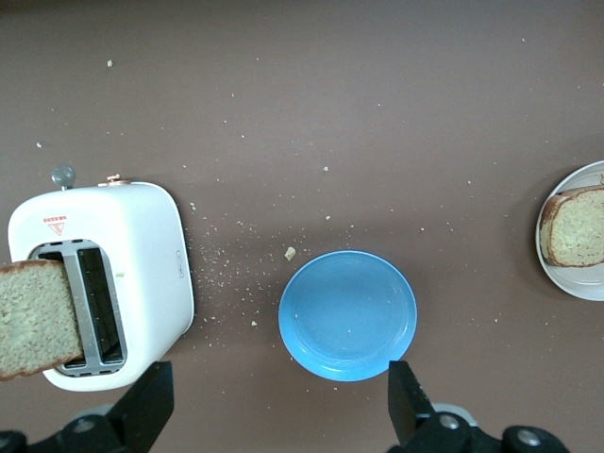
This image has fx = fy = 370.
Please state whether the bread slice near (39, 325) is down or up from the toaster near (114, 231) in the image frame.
down
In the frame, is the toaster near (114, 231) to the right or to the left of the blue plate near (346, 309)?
left
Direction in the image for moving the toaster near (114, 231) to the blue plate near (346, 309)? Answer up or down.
down
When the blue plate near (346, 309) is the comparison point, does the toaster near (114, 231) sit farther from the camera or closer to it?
closer
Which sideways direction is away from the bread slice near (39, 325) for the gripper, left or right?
right
